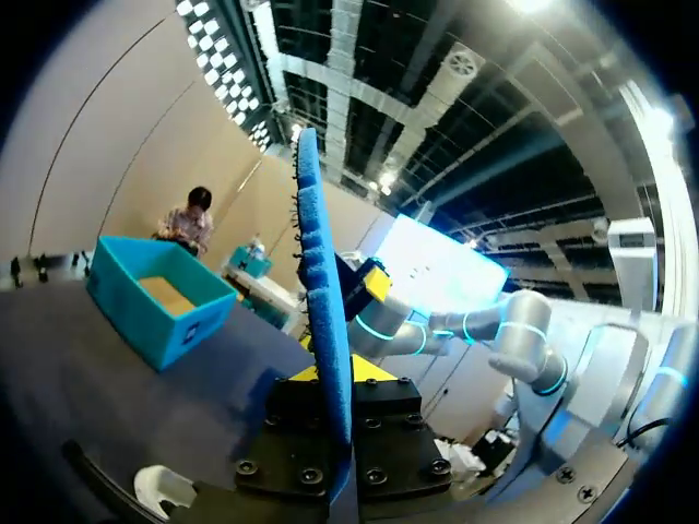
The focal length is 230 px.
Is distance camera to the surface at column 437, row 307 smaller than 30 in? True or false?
false
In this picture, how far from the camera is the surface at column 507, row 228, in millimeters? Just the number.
5263
